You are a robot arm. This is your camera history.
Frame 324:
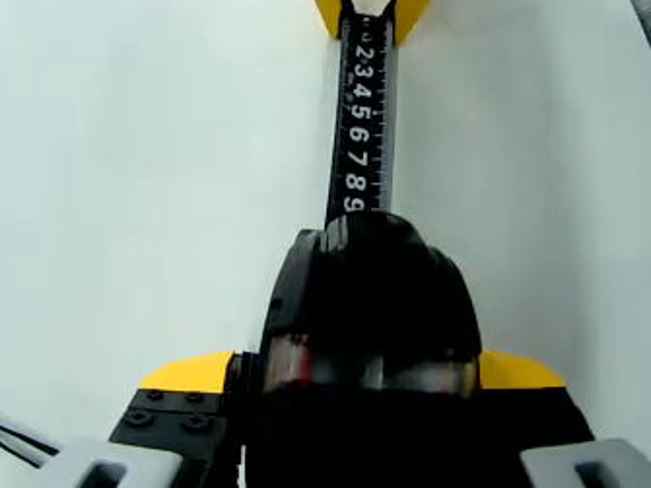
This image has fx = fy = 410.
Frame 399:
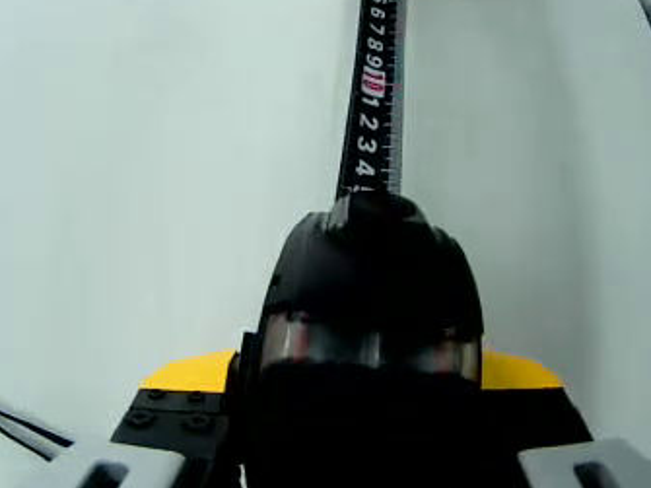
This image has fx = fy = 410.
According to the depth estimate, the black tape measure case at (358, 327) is 66 mm from the camera.
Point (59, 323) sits 144 mm from the camera.
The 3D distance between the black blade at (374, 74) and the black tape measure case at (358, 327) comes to 126 mm.
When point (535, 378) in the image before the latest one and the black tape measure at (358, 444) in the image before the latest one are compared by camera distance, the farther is point (535, 378) in the image before the latest one.
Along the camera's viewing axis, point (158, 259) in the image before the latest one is 151 mm out.
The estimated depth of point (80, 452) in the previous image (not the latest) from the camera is 55 mm.
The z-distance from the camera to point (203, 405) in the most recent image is 86 mm.
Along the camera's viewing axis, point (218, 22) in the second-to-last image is 176 mm out.
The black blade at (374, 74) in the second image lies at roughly 159 mm from the camera.
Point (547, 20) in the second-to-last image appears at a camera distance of 182 mm.
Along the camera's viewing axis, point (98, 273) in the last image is 149 mm out.
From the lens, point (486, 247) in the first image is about 154 mm away.
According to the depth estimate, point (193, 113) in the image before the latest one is 165 mm from the camera.
